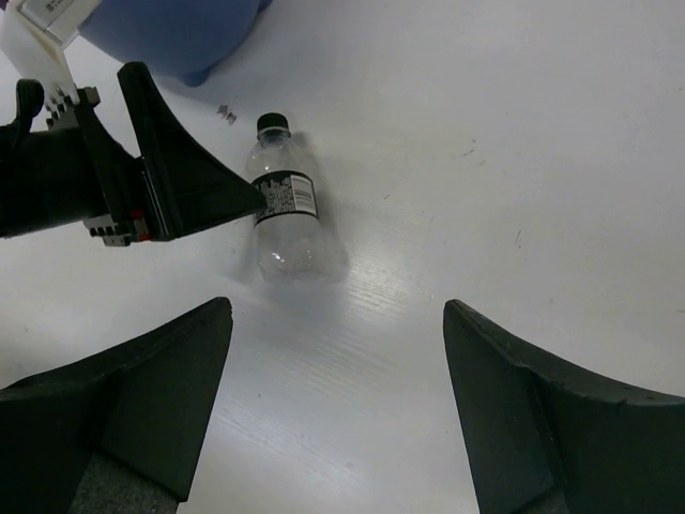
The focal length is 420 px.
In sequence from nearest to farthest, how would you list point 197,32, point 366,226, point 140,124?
1. point 140,124
2. point 366,226
3. point 197,32

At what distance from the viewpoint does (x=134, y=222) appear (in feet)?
0.823

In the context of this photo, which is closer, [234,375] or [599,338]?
[599,338]

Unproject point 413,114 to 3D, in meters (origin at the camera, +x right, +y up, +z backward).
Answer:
(0.057, 0.129, -0.385)

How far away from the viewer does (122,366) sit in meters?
0.085

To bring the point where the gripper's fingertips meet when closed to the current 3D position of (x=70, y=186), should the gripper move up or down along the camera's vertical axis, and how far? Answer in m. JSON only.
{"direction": "up", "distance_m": 0.058}

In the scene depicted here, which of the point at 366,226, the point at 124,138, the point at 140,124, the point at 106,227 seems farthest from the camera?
the point at 124,138

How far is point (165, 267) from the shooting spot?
433 millimetres

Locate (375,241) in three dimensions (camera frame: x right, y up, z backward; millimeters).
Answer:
(20, 11, -371)

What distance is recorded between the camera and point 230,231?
41.8 cm

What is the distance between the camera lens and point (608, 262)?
0.314 metres

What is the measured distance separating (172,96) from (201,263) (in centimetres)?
20.7

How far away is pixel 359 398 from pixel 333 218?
0.159 m

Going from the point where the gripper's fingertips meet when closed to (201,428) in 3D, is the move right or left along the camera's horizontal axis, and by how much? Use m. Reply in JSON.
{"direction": "left", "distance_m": 0.038}

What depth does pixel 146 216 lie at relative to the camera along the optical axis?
25.9 centimetres

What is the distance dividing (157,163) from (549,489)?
23.8 centimetres

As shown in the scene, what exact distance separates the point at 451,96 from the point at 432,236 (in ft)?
0.427

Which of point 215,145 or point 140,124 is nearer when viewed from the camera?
point 140,124

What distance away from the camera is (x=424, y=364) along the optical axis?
33.8cm

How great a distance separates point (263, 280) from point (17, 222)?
7.88 inches

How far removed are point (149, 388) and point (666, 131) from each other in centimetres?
38.7

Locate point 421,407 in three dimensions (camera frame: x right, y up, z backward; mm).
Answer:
(55, -122, -332)

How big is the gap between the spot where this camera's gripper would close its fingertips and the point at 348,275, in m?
0.223

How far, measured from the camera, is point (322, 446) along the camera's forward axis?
1.145 feet

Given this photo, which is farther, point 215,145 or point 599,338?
point 215,145

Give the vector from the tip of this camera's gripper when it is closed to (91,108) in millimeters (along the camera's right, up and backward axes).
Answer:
(-144, 103, -90)

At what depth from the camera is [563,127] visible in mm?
343
